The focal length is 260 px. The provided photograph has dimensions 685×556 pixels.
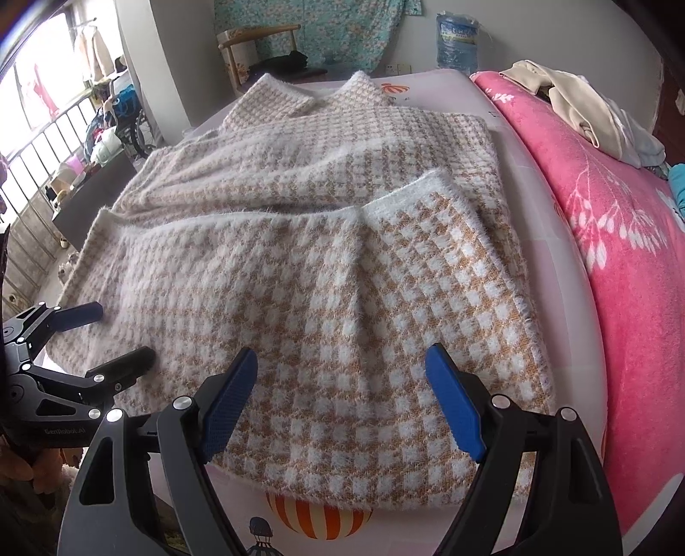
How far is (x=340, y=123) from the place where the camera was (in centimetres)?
24.4

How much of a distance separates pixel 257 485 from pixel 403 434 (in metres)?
0.079

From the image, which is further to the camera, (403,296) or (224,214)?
(224,214)

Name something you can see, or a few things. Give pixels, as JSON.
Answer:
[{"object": "pink flowered blanket", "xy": [620, 239]}, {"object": "water bottle", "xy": [456, 42]}, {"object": "wooden chair", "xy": [260, 34]}]

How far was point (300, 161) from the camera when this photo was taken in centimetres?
20.7

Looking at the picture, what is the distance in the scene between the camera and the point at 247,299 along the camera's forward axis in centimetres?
14.0

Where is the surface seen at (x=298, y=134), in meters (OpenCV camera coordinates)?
(-0.044, -0.158, 0.246)

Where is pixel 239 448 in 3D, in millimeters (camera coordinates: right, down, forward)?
(-51, 84, 108)

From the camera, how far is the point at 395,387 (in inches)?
4.72

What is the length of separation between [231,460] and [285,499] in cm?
3.9

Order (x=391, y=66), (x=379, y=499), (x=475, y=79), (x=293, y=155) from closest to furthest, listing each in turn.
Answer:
(x=379, y=499)
(x=293, y=155)
(x=475, y=79)
(x=391, y=66)

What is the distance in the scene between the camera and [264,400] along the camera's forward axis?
0.121 m

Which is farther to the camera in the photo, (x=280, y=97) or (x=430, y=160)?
(x=280, y=97)

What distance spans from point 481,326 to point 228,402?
0.123 metres

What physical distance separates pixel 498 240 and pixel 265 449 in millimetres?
186

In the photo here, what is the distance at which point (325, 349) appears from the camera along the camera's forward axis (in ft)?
0.441

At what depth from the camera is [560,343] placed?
0.380 feet

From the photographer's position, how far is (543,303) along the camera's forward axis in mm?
132
